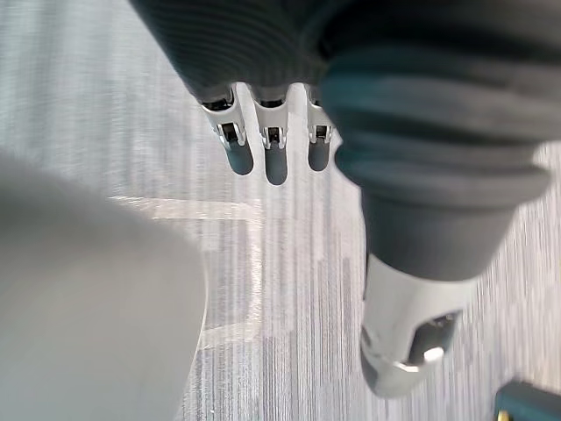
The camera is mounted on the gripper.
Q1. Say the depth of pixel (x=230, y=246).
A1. 591 mm

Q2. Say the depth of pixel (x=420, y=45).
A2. 43 mm

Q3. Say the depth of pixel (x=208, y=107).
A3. 112 mm

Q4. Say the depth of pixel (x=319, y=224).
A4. 728 mm

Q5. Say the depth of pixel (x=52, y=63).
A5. 433 mm

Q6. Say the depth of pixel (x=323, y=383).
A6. 724 mm

